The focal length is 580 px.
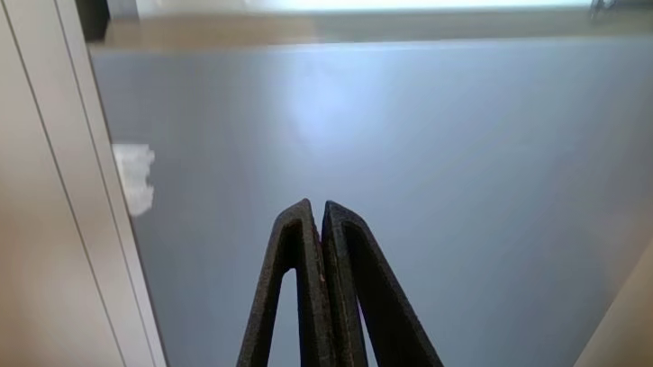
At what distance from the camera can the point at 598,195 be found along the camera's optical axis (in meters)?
0.691

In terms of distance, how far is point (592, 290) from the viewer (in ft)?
2.635

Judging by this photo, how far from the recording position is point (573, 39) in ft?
1.843

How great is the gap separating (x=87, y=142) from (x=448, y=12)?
0.424 meters

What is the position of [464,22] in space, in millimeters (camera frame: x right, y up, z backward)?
(126, 150, -581)

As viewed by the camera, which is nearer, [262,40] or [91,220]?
[262,40]

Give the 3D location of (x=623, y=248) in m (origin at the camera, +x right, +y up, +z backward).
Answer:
(0.362, -0.081, -0.754)

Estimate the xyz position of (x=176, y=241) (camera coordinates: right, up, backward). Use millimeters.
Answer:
(-178, -67, -676)

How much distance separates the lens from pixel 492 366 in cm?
90.3

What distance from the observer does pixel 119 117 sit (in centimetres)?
56.4

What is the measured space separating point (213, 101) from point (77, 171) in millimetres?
253

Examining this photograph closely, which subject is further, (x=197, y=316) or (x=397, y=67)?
(x=197, y=316)

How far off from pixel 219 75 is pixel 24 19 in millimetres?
218

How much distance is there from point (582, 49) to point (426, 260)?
29.1cm

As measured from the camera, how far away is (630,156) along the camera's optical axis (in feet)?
2.163

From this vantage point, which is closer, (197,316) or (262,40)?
(262,40)

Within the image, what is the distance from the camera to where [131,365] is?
97.8 cm

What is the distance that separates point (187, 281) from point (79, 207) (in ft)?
0.574

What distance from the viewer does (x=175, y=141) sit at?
58.7 cm

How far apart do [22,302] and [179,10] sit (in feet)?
1.801

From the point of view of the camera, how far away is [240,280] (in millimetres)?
730
